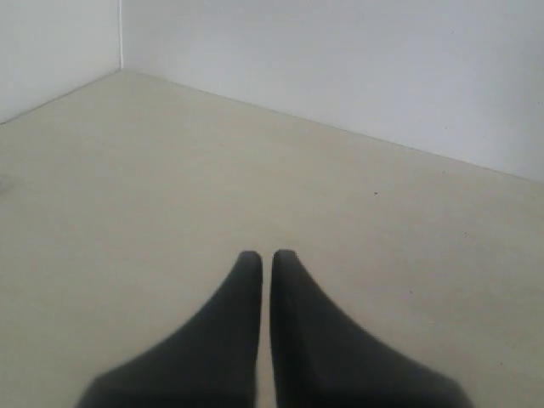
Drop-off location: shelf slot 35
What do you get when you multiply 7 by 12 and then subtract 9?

75

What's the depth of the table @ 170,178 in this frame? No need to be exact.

around 477 millimetres

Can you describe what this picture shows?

Two dark gripper fingers point over a bare beige surface bordered by plain white walls, with a few tiny dark specks on the surface.

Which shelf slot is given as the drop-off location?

The drop-off location is shelf slot 35.

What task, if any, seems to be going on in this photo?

No clear task is under way, as the gripper is not visibly handling anything.

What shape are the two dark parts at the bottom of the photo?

Tapered, narrowing toward the top

